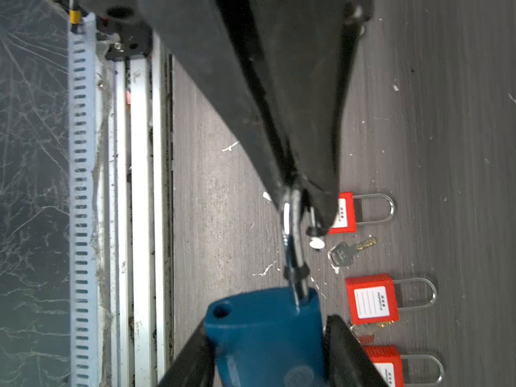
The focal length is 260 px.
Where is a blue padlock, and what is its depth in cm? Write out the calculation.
Pixel: (264, 333)
Edges: (215, 356), (322, 338)
Size in pixels = √((322 - 215)² + (356 - 338)²) = 109 px
True size ≈ 3.4 cm
Depth = focal length × true size / size in pixels = 260 × 3.4 / 109 = 8.1 cm
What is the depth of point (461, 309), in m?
0.261
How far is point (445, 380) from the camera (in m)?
0.262
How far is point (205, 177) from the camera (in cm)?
30.7
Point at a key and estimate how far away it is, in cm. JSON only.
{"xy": [343, 252], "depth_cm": 27.8}
